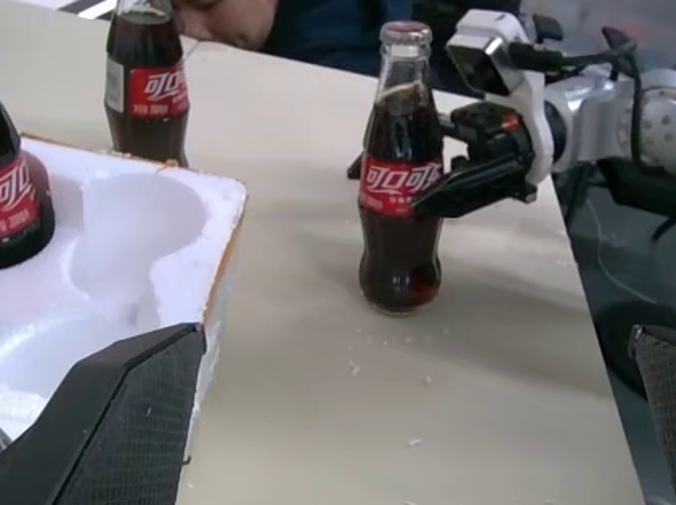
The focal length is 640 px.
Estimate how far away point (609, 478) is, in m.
0.359
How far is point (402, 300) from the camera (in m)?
0.412
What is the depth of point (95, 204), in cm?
31.7
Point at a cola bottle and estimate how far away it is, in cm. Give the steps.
Position in the image: (145, 79)
Edges: (106, 47), (182, 49)
Span in the image = sqrt((182 - 106)**2 + (49 - 47)**2) = 76 px
Physical span ~ 4.7 cm
Distance from the camera = focal length * physical span / span in the image = 640 * 4.7 / 76 = 39.6 cm
